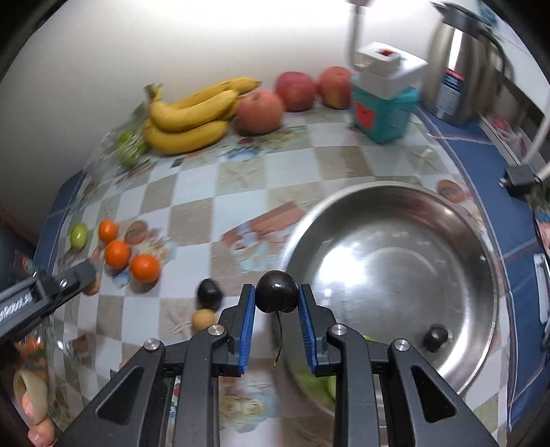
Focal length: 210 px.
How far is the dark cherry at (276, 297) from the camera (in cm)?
12.5
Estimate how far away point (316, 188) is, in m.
0.234
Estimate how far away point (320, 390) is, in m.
0.131
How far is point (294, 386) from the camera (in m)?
0.152
